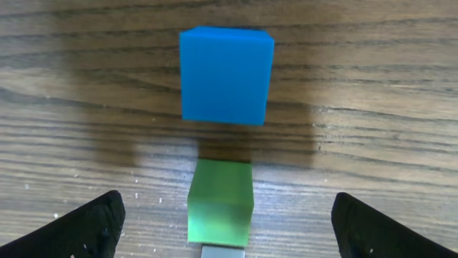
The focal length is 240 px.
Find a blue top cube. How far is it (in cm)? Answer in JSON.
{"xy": [226, 54], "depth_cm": 6.8}
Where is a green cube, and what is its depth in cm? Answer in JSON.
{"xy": [220, 197], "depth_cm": 9.3}
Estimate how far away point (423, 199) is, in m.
0.120
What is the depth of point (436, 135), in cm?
10.4
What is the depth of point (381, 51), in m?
0.089
